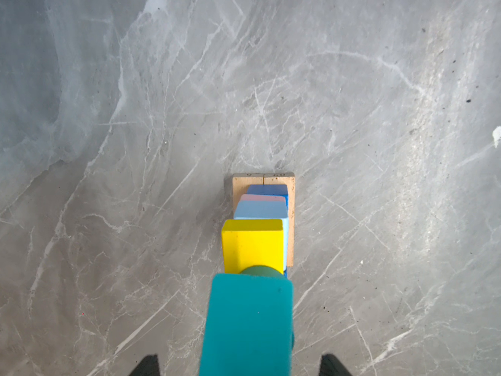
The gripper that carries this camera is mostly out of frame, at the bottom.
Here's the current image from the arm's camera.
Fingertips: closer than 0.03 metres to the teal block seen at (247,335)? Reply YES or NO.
YES.
